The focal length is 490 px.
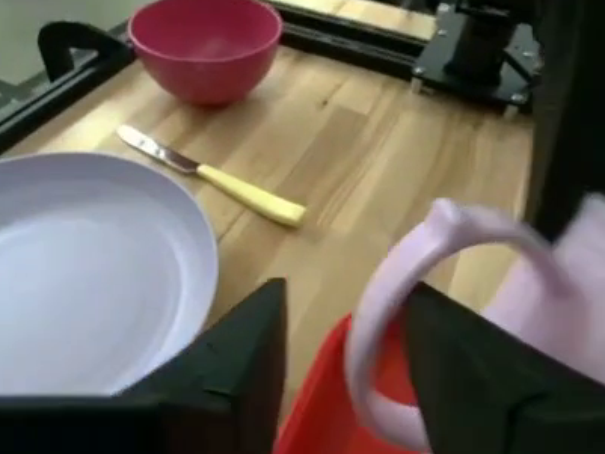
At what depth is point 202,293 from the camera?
334 mm

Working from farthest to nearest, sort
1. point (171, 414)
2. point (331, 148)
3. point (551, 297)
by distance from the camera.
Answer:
1. point (331, 148)
2. point (551, 297)
3. point (171, 414)

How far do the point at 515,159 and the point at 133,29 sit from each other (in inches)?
15.55

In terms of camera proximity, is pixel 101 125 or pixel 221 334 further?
pixel 101 125

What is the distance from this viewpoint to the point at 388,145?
488 millimetres

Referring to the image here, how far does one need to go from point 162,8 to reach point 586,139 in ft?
1.663

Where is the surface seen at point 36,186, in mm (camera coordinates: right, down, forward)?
(-217, -33, 398)

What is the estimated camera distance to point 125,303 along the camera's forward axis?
0.348 metres

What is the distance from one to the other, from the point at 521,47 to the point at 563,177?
517 millimetres

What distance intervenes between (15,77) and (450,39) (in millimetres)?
2128

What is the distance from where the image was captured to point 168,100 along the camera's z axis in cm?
52.1

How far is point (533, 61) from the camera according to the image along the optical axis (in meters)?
0.536

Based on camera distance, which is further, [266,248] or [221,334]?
[266,248]

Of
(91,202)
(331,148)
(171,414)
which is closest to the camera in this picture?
(171,414)

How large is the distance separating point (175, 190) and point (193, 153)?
0.092 meters

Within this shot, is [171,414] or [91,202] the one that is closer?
[171,414]

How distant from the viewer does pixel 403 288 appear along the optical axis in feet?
0.323

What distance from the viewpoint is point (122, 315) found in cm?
34.1

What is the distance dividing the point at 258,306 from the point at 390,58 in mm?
543

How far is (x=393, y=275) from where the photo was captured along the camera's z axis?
9.9cm

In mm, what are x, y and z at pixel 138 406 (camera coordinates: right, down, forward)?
(-12, 13, 36)

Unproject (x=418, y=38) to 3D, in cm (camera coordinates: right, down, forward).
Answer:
(14.6, -23.7, 60.8)

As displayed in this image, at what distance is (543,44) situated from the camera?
115mm
